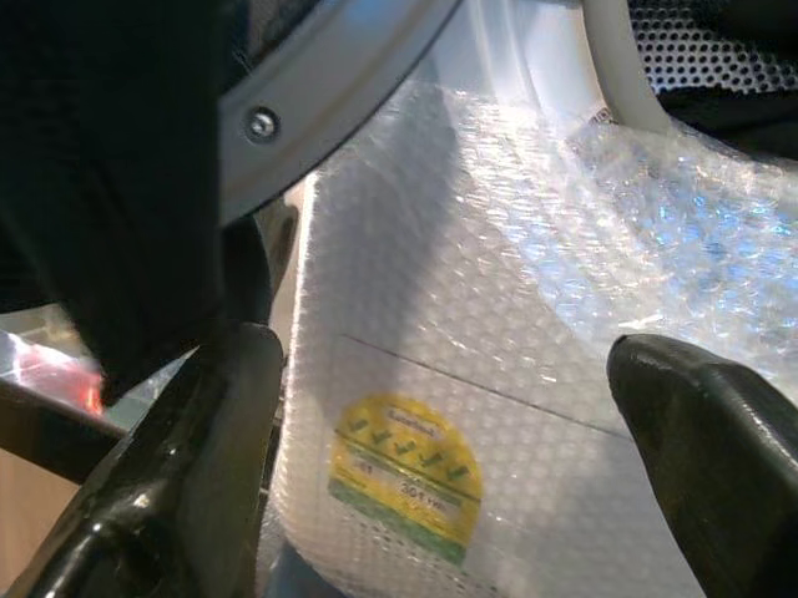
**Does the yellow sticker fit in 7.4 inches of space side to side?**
yes

